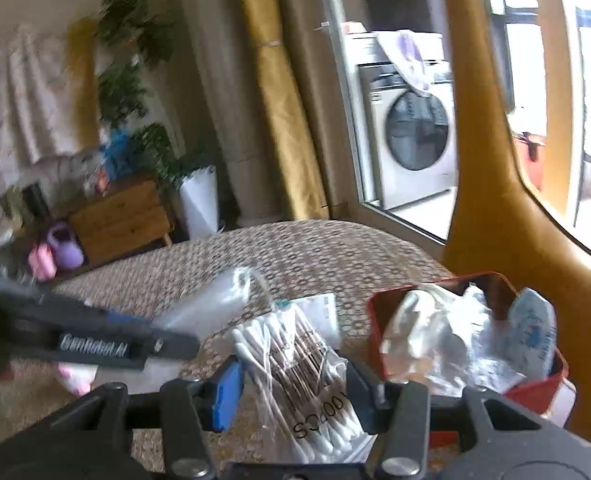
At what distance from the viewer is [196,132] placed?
6.190 ft

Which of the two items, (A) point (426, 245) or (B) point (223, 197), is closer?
(A) point (426, 245)

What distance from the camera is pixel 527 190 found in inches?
25.64

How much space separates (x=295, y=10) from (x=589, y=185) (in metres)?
2.018

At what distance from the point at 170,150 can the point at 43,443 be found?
1.974 meters

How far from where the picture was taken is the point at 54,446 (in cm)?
5.1

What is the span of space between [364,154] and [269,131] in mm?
482

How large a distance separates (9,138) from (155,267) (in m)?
1.626

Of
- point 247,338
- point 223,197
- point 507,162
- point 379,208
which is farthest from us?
point 223,197

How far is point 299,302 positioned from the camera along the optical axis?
495 millimetres

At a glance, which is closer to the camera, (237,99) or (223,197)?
(237,99)

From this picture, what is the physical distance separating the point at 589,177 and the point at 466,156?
1.803 m

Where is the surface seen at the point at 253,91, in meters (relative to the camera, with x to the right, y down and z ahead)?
(-0.209, -0.757, 1.688)

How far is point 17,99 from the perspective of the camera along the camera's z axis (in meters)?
1.412

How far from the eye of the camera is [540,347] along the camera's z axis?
0.877 ft

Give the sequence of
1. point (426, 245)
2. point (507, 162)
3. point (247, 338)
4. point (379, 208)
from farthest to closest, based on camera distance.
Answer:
point (379, 208) → point (426, 245) → point (507, 162) → point (247, 338)

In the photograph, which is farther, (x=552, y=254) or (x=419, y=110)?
(x=419, y=110)

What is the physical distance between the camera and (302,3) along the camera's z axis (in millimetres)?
1373

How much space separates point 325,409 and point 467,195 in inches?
30.44

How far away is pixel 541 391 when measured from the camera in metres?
0.243

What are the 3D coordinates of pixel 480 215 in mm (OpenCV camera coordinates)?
(416, -65, 727)

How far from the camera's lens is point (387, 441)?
0.199ft

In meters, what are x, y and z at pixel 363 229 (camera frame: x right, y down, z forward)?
(0.136, -0.023, 0.714)
